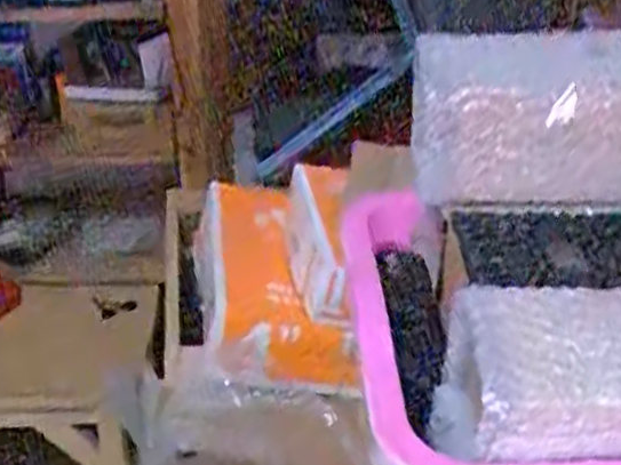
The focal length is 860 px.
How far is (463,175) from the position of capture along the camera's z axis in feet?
1.832

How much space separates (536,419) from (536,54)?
0.249m

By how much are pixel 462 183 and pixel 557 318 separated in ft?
0.478

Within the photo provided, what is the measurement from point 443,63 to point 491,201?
0.328 ft

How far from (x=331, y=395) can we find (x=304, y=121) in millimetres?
251

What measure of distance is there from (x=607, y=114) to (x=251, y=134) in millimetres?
332

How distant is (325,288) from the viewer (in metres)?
0.715

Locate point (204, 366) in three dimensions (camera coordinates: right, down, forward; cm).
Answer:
(-8.7, 11.0, 71.2)

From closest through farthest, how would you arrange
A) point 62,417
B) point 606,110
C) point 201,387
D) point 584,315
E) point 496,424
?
1. point 496,424
2. point 584,315
3. point 606,110
4. point 201,387
5. point 62,417

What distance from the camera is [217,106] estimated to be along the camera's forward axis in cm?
62.7

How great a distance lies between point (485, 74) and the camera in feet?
1.715

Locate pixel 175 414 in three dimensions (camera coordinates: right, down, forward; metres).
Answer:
(-0.111, 0.149, 0.711)

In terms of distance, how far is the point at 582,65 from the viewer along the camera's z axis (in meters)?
0.545

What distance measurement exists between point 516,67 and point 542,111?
0.032 meters

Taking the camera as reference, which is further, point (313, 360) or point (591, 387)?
point (313, 360)

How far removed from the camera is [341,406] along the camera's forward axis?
2.333 feet

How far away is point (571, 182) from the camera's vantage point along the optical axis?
55.2 cm

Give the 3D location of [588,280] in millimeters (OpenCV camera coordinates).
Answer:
(154, 27, 477)

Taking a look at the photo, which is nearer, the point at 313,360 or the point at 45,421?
the point at 313,360

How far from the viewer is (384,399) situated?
442mm

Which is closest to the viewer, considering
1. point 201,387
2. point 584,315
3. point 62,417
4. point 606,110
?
point 584,315

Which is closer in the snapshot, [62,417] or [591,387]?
[591,387]

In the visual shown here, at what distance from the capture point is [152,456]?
2.454ft
